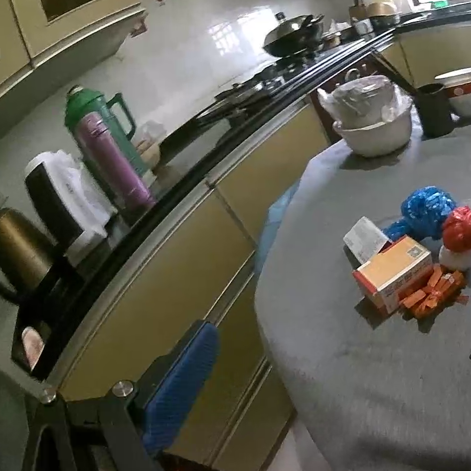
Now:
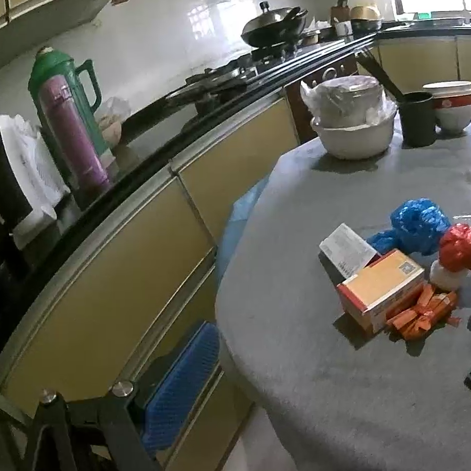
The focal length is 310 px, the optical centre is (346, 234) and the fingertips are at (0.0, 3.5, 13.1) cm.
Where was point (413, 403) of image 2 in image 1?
[422, 376]
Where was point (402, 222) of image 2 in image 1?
[410, 210]
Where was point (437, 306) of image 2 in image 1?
[443, 285]
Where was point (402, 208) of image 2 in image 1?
[410, 197]
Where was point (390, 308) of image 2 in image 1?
[401, 289]
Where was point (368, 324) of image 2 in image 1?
[381, 305]
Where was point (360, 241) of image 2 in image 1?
[376, 231]
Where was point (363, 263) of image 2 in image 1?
[376, 250]
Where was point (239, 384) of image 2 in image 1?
[275, 369]
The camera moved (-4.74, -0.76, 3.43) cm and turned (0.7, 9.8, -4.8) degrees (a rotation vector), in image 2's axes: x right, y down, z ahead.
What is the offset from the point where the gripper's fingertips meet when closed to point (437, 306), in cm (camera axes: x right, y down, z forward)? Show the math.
In image 1: (443, 285)
Lens distortion: small
Without the rotation = (443, 285) rotated by (-0.7, -9.8, 4.8) degrees = (383, 292)
Disparity in x = 383 - 437 = -54 px
Pixels from centre = 383 - 346 = 37 px
Depth = (focal length * move right - pixels from centre * move ahead) / disparity = (310 * (-4.74) - 37 * 3.43) / (-54) = (-1469.4 - 126.91) / (-54) = -1596.31 / (-54) = 29.6 cm
Right of the camera ~ 9.1 cm
Down from the camera ~ 7.2 cm
Offset = (right, down, depth) - fingertips = (9.1, 7.2, 29.6) - (0.0, 3.5, 13.1) = (9.1, 3.7, 16.5) cm
Is that point where the fingertips would close? no
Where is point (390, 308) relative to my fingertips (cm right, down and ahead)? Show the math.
In image 1: (401, 289)
Lens distortion: small
Without the rotation = (401, 289) rotated by (-0.7, -9.8, 4.8) degrees = (343, 294)
Disparity in x = 343 - 390 = -47 px
Pixels from centre = 343 - 346 = -3 px
Depth = (focal length * move right - pixels from centre * move ahead) / disparity = (310 * (-4.74) - (-3) * 3.43) / (-47) = (-1469.4 - (-10.29)) / (-47) = -1459.11 / (-47) = 31.0 cm
Right of the camera ~ 4.5 cm
Down from the camera ~ 7.6 cm
Offset = (right, down, depth) - fingertips = (4.5, 7.6, 31.0) - (0.0, 3.5, 13.1) = (4.5, 4.1, 17.9) cm
Is that point where the fingertips would close? no
